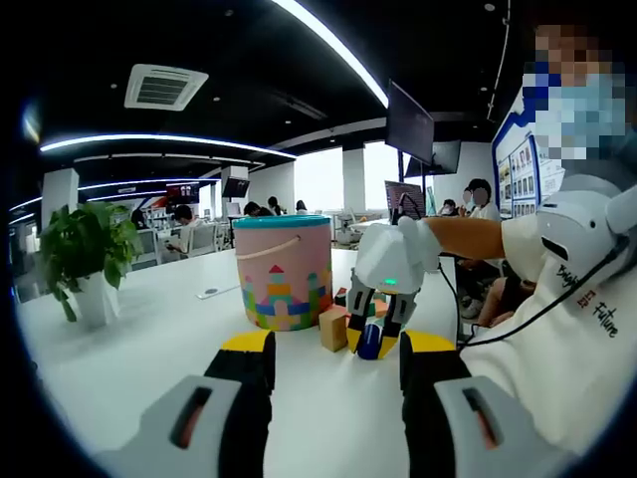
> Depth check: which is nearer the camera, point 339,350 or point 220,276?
Point 339,350.
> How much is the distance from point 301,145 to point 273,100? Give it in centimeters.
257.9 centimeters.
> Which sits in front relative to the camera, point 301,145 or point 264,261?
Point 264,261.
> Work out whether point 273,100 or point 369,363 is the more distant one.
Point 273,100.
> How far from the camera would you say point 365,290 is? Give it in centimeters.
27.8 centimeters.
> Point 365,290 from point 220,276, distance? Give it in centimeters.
59.0 centimeters.
